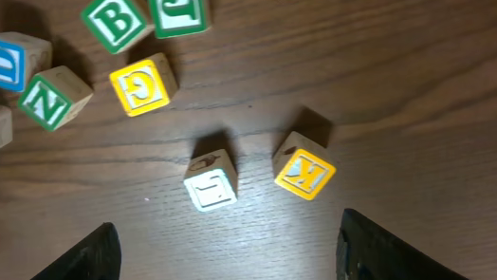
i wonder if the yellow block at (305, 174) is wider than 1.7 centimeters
yes
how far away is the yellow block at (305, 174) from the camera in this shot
20.4 centimeters
